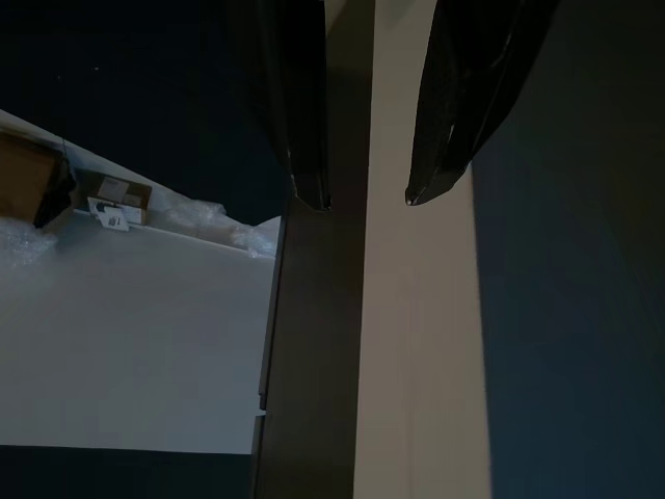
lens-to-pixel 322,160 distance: 8 cm
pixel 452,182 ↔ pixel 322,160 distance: 3 cm
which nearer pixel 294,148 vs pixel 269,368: pixel 294,148
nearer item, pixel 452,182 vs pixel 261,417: pixel 452,182
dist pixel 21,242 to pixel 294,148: 157 cm
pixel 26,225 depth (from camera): 125 cm
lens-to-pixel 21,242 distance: 130 cm
